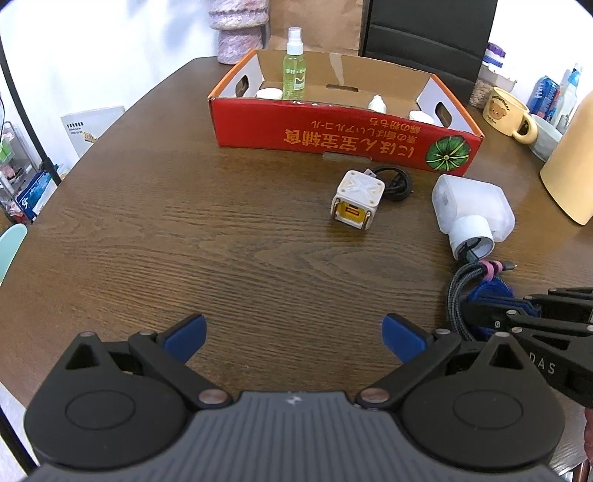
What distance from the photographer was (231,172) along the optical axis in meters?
0.298

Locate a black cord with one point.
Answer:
(394, 182)

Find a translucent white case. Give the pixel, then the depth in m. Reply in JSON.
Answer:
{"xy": [474, 200], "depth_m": 0.238}

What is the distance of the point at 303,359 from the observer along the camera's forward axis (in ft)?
0.625

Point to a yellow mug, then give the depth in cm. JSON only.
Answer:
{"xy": [508, 115], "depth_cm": 39.3}

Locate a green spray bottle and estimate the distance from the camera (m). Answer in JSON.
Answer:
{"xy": [294, 74], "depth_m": 0.339}

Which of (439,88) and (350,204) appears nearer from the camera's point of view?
(350,204)

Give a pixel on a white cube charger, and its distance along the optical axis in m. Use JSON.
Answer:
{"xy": [355, 200], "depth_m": 0.235}

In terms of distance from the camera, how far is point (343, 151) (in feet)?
1.028

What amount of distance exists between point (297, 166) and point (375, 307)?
179 mm

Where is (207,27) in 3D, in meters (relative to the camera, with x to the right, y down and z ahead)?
(-0.230, -0.577, 0.525)

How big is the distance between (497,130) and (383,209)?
43.1cm

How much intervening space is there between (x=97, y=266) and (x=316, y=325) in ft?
0.713

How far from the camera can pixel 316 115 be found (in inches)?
10.78

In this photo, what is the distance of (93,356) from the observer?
0.229 feet

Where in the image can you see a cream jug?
(571, 178)

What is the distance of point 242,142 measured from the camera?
0.316 meters

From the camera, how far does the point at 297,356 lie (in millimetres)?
191

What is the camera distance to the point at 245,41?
1.571 ft

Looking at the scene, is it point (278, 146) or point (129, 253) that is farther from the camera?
point (278, 146)

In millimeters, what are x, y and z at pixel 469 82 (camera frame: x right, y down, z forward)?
(377, -359, 432)

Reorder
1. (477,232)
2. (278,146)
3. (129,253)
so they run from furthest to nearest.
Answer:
(278,146) → (129,253) → (477,232)

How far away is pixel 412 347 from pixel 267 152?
0.280m
